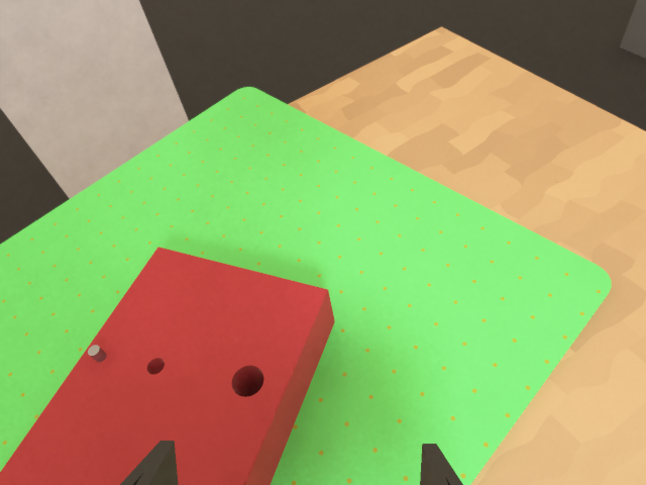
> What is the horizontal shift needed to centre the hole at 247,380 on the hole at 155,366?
3.9 cm.
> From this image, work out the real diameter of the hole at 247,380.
1.3 cm.
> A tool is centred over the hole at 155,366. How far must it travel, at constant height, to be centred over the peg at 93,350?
2.5 cm.
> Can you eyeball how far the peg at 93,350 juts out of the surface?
0.6 cm.
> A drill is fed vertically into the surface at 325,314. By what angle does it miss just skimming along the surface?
0°.
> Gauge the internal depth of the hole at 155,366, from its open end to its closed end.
0.7 cm.
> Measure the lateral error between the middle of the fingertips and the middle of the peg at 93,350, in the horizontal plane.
10.2 cm.
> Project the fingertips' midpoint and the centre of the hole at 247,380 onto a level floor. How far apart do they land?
4.5 cm.
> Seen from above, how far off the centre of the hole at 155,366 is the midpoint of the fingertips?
7.8 cm.
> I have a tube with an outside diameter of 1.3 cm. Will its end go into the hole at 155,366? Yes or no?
No.
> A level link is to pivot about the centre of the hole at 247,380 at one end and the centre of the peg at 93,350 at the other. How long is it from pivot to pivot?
6.5 cm.
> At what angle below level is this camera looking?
51°.
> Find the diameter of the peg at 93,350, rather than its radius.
0.5 cm.
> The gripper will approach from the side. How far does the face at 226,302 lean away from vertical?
90°.
